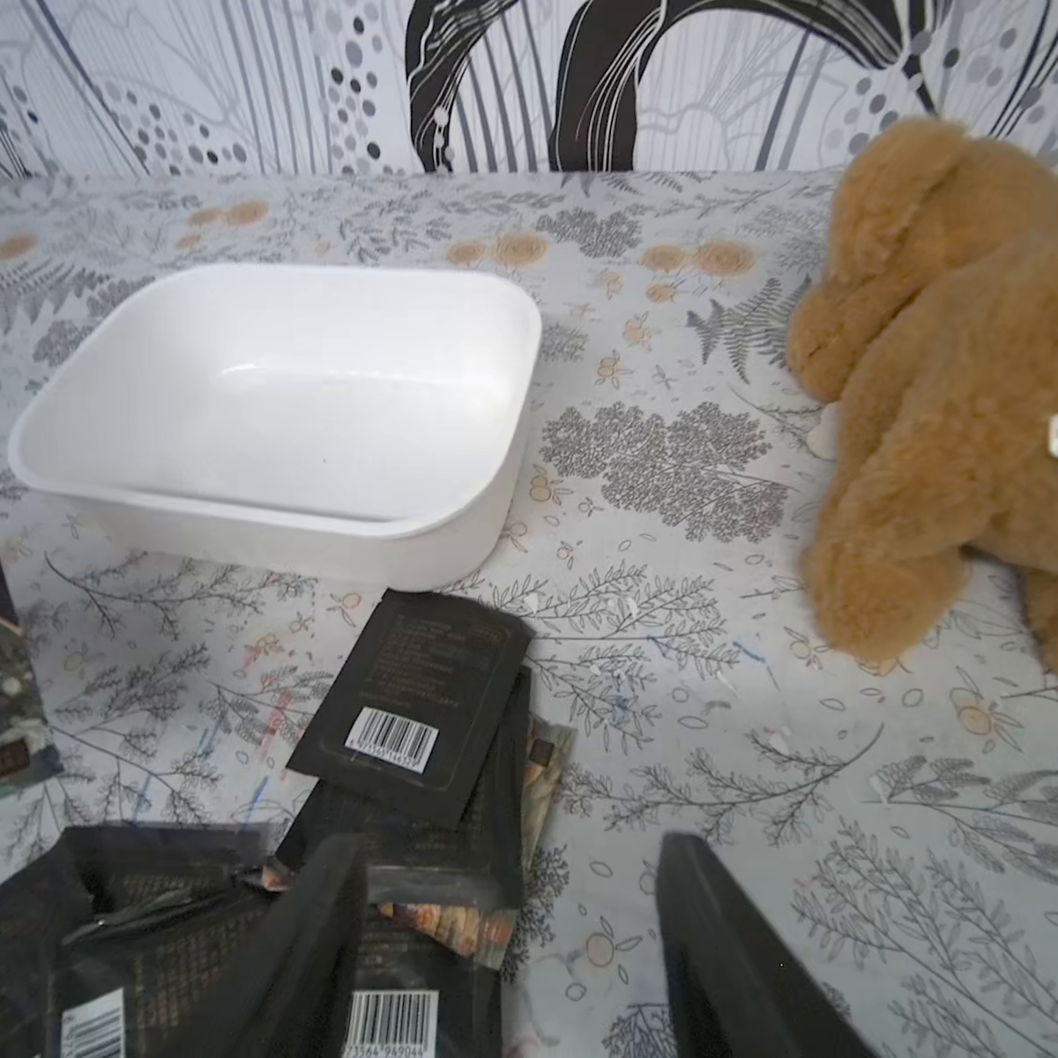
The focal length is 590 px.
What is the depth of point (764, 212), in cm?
44.5
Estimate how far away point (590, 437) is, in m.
0.33
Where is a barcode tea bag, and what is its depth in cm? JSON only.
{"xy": [406, 721], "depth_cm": 23.6}
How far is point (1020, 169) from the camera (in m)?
0.25
